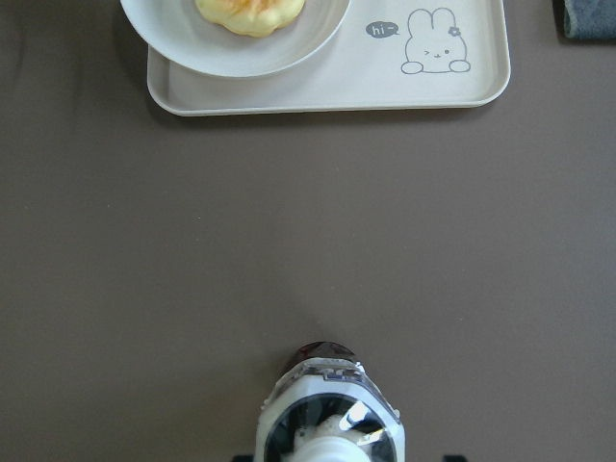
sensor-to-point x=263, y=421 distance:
18.1 cm
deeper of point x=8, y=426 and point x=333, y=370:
point x=8, y=426
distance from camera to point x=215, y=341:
35.2 cm
